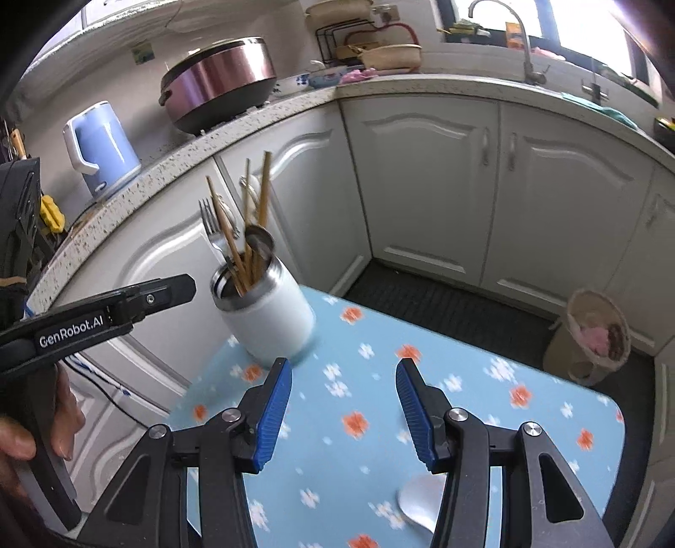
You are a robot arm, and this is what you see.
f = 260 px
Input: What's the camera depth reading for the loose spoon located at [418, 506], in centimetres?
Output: Around 18.5 cm.
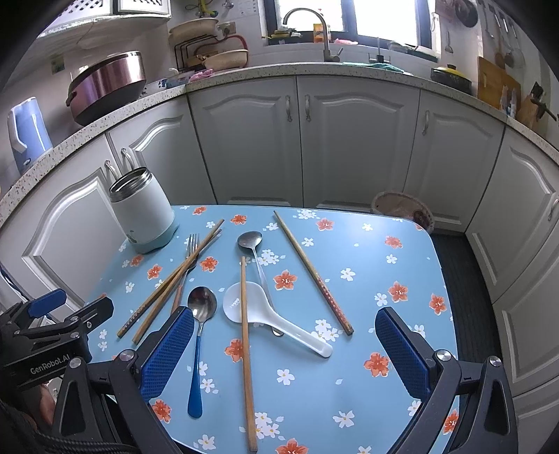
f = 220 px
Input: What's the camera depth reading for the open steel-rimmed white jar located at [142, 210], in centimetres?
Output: Around 28.8 cm.
